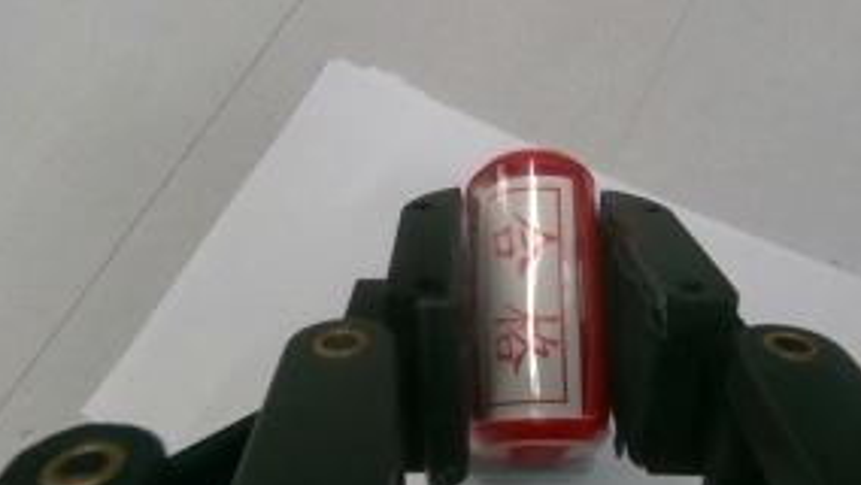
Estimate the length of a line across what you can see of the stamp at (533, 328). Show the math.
Physical size ≈ 5.1 cm
Edge pixels: (528, 149), (538, 464)
Size in the image = sqrt((538 - 528)^2 + (464 - 149)^2) = 315 px
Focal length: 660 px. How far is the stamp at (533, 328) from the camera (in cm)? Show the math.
Depth = focal length * physical size / size in the image = 660 * 5.1 / 315 = 10.7 cm
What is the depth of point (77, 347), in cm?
14.1
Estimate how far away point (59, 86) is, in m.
0.162
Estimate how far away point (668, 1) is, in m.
0.177
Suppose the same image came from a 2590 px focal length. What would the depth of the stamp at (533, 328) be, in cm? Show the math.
Depth = focal length * physical size / size in the image = 2590 * 5.1 / 315 = 41.9 cm
